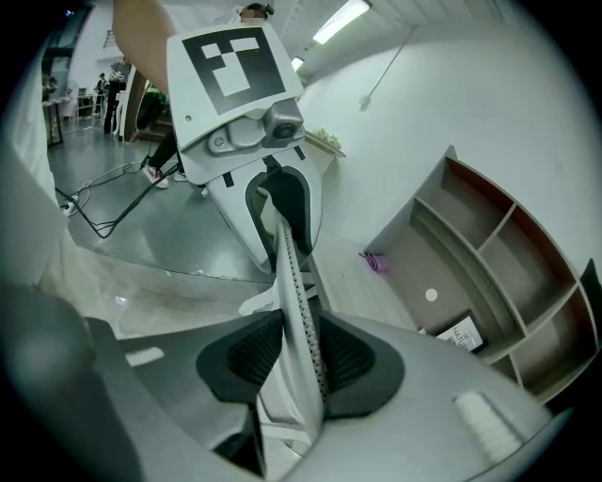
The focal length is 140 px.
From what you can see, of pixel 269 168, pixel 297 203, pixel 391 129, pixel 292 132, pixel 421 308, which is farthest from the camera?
pixel 391 129

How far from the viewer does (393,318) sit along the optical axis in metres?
0.402

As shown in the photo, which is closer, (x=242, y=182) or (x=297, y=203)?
(x=242, y=182)

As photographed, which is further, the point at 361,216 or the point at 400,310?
the point at 361,216

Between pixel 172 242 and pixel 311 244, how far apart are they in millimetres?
908

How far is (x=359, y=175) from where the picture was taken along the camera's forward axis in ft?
2.856

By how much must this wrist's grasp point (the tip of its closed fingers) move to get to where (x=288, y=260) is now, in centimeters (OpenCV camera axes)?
(-0.4, -3.7, 1.3)

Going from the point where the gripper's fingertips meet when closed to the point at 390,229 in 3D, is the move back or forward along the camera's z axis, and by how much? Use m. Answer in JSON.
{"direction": "forward", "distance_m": 0.451}

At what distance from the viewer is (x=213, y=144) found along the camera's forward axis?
0.250 ft

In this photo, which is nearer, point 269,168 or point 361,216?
point 269,168

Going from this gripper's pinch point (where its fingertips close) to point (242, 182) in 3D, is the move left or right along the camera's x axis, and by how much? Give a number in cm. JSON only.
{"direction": "left", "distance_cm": 3.8}

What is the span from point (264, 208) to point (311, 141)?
1.913 ft

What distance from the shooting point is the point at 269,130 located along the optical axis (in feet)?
0.275

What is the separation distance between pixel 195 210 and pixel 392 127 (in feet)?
4.753

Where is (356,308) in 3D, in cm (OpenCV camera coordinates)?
(15.3, 18.5, 36.2)

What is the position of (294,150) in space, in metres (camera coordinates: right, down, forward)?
(-0.006, -0.085, 0.119)

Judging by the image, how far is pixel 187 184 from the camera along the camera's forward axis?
1018mm

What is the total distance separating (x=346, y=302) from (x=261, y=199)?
1320 mm

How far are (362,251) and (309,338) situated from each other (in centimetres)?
61.9

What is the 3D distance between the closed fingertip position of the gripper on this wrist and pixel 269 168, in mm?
119

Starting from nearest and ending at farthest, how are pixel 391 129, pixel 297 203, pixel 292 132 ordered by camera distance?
1. pixel 292 132
2. pixel 297 203
3. pixel 391 129

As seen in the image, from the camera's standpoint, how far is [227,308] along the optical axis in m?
0.803

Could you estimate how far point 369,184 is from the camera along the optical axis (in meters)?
0.793

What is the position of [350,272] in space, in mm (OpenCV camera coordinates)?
(171, 106, 475)

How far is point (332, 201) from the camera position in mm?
1078

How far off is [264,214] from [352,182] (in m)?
0.679

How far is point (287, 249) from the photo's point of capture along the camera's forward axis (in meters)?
0.131
